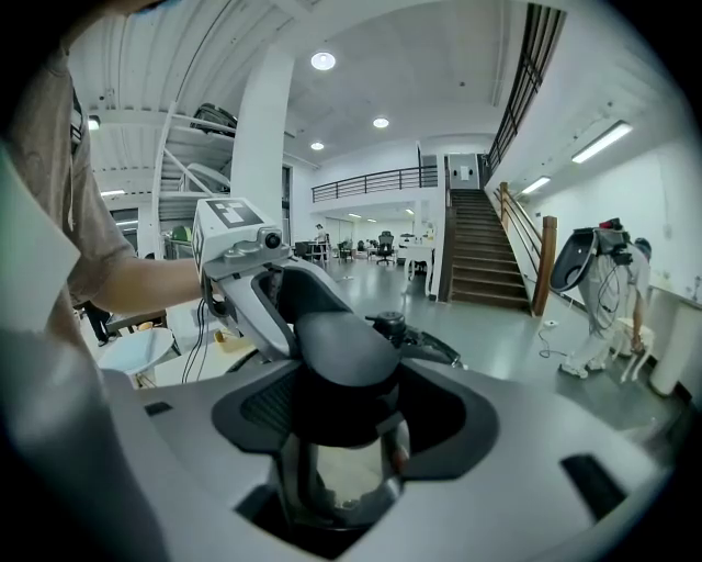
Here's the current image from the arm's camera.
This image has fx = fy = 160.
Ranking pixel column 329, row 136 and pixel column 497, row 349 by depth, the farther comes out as pixel column 329, row 136.
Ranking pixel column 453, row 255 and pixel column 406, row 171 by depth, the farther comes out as pixel column 406, row 171.
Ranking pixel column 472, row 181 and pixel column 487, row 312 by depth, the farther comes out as pixel column 472, row 181.
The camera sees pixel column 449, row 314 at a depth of 5.9 feet.
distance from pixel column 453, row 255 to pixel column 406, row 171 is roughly 16.9 feet
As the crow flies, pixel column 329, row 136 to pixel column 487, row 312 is 24.1 feet.
